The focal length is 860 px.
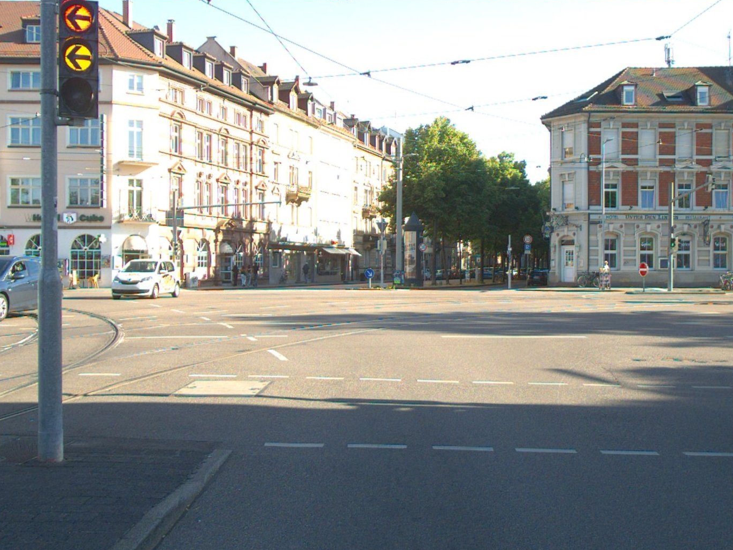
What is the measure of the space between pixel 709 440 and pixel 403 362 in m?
5.67

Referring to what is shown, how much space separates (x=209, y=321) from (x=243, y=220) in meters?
52.8

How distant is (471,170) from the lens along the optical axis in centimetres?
6891

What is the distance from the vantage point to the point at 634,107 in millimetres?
56835

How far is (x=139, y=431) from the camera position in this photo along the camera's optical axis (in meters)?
7.35

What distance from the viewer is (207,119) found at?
6647 cm

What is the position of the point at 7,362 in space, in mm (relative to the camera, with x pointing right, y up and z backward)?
(-4995, -1160, -12310)

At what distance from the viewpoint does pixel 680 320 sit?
68.7ft

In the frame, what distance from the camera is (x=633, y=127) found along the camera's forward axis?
56997mm

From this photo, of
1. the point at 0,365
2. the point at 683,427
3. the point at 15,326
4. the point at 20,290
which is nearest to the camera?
the point at 683,427

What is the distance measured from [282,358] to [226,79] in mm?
62953

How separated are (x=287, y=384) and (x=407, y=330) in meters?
7.89

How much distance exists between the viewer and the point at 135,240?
5807cm

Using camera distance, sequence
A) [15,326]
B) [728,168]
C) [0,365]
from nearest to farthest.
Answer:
[0,365]
[15,326]
[728,168]

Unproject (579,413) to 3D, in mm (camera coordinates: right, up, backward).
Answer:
(2143, -1331, -8609)

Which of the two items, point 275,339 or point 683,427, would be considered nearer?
point 683,427

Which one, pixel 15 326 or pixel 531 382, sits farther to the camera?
pixel 15 326

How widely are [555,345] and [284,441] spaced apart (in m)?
8.70

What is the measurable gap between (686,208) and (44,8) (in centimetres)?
5637

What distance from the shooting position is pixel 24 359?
1278 centimetres

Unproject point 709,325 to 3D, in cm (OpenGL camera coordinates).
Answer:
(795, -111, -1967)

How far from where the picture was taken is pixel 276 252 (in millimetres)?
78628

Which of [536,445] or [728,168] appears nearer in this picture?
[536,445]
